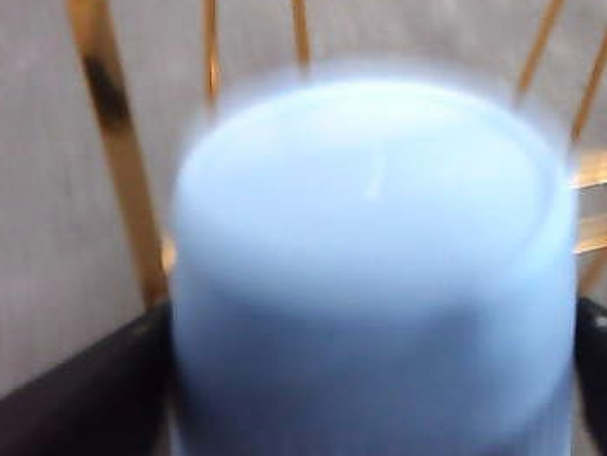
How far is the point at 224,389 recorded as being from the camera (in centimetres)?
10.2

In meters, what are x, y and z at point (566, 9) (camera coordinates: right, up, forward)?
(0.136, 0.113, 0.388)

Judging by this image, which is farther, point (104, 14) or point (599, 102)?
point (599, 102)

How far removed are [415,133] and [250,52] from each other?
265 mm

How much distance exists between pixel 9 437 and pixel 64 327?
0.186m

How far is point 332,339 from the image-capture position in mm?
93

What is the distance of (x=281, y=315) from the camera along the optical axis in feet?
0.310

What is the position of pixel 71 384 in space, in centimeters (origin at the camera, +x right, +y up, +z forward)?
(-2.9, -2.0, 10.5)

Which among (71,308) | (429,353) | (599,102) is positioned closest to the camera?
(429,353)

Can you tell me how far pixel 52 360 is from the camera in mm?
264

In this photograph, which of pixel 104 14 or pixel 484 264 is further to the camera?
pixel 104 14

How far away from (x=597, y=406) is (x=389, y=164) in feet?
0.165

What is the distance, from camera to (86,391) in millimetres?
103

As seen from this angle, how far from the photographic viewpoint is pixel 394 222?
0.100m

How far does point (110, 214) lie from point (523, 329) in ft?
0.748

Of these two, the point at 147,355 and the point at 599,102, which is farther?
the point at 599,102

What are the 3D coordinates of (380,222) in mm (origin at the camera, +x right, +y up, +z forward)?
(10, 1, 100)

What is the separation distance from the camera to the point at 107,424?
0.109m

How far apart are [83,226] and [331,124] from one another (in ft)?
0.672

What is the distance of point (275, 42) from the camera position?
369 millimetres

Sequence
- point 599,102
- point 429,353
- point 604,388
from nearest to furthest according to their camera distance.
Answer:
point 429,353, point 604,388, point 599,102

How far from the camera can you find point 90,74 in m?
0.132
